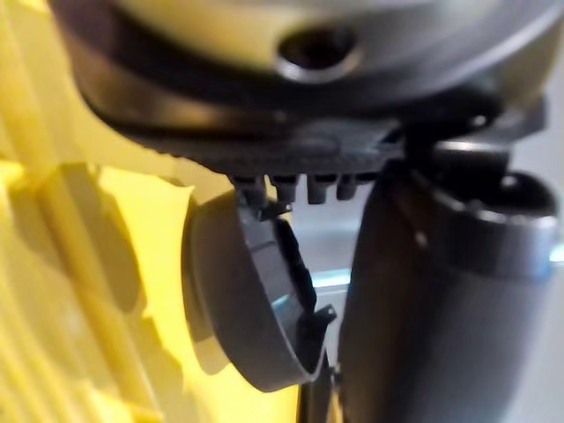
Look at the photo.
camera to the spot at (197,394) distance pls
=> Roughly 13.8 centimeters.
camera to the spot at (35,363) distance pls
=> Roughly 7.8 centimeters.
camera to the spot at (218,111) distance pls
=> Roughly 4.7 centimeters.
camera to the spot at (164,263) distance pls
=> Roughly 12.8 centimeters.
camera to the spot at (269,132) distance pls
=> Roughly 5.1 centimeters.
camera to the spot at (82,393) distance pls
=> Roughly 8.5 centimeters.
